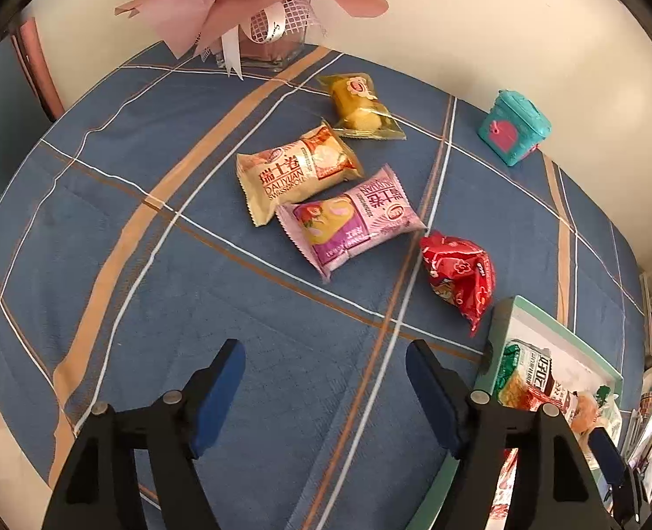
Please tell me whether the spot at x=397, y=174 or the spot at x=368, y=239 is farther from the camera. spot at x=397, y=174
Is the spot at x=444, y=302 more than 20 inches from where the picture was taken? No.
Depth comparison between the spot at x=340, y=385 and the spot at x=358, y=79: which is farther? spot at x=358, y=79
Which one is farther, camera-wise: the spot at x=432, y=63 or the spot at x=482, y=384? spot at x=432, y=63
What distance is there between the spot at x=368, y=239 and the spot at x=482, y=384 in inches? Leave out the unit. 5.6
